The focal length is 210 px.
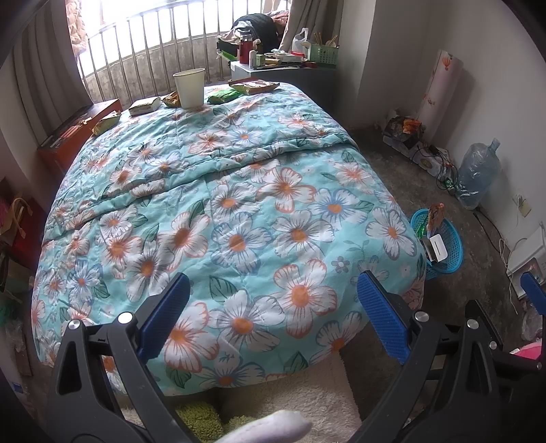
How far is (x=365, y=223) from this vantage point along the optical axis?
23.1 centimetres

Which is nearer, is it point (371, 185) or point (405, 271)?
point (405, 271)

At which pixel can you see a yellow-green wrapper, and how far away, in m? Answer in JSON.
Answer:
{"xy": [106, 123], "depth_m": 0.360}

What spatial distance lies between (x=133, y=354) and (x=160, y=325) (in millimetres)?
27

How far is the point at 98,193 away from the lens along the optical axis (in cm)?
24.3

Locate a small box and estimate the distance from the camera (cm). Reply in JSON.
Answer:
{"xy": [145, 106], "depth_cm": 38.3}

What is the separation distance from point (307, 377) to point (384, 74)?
157.1 cm

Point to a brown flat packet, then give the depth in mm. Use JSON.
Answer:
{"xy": [254, 85], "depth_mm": 438}

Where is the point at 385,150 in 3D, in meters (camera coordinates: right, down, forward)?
(0.721, -0.434, 1.184)

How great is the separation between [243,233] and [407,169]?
1.251 meters

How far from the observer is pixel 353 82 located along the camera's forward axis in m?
1.082

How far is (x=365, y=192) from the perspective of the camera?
0.263 metres

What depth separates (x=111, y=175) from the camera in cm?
26.2

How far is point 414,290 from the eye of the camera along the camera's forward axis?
226 millimetres

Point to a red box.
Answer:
(68,136)

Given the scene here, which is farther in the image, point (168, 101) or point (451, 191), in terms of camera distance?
point (451, 191)

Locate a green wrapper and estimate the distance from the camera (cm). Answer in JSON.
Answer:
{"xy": [224, 95], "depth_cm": 40.5}

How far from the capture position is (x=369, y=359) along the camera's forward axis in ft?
1.713

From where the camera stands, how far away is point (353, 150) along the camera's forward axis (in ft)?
1.063

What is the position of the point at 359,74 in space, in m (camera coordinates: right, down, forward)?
(0.529, -0.892, 1.010)

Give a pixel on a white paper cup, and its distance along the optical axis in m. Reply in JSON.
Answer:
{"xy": [189, 88], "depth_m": 0.356}

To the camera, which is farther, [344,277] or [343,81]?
[343,81]

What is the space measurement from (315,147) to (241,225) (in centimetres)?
17.7
